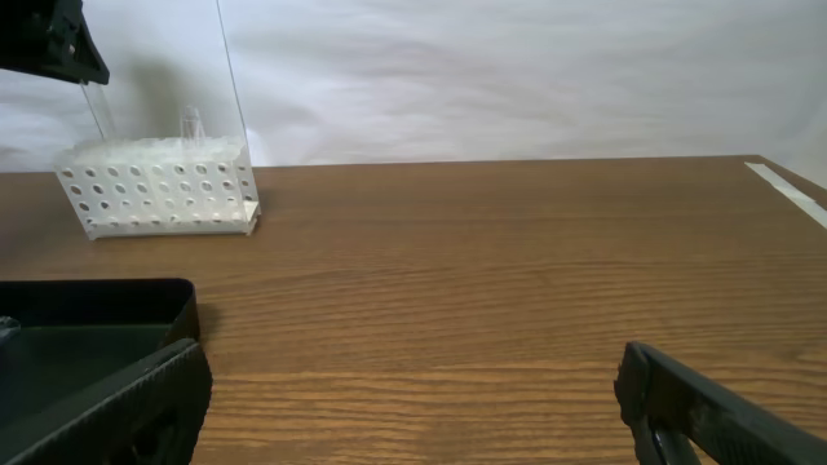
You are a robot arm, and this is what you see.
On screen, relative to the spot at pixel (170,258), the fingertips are lower.
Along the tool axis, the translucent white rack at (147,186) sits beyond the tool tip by 33.5 centimetres.
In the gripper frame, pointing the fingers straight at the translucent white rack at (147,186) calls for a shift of 28.3 centimetres to the left and 8.9 centimetres down.
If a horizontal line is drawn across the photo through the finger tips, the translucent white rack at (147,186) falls above it.
